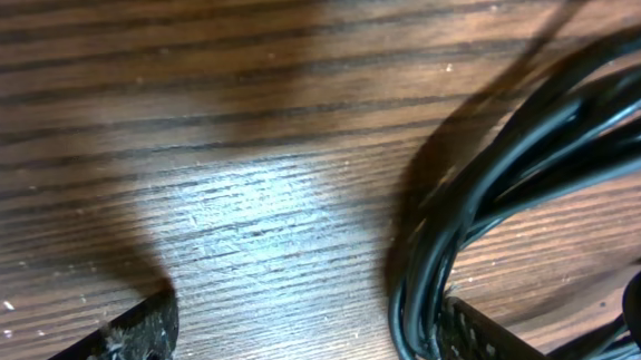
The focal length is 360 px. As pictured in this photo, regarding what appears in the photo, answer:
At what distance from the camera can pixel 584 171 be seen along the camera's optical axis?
9.1 centimetres

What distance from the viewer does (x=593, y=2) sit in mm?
74

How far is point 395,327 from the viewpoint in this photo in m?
0.12

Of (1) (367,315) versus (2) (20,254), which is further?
(1) (367,315)

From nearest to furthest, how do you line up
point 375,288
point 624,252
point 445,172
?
point 445,172
point 375,288
point 624,252

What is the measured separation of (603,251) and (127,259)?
154 mm

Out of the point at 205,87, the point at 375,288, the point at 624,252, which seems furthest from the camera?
the point at 624,252

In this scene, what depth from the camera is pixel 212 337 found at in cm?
10.7

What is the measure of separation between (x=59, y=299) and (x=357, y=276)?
0.08m

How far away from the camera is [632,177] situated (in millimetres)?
110

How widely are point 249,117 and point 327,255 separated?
0.149 feet

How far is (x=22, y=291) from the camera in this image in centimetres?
8.2

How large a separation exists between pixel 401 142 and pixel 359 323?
0.07m

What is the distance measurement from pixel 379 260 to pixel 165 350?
0.201 ft

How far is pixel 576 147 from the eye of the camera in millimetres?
88

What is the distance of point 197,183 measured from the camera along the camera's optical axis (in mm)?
76

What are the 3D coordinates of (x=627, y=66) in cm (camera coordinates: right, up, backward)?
(7.1, 2.6, -8.5)

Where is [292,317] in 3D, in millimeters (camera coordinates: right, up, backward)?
(-9, -42, -110)

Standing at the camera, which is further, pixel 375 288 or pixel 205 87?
pixel 375 288

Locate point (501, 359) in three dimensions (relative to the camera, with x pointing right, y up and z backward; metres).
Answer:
(0.034, -0.034, -0.068)

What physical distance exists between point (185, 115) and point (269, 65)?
0.060 ft

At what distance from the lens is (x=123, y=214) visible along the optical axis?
7.6 cm

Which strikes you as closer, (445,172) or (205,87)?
(205,87)
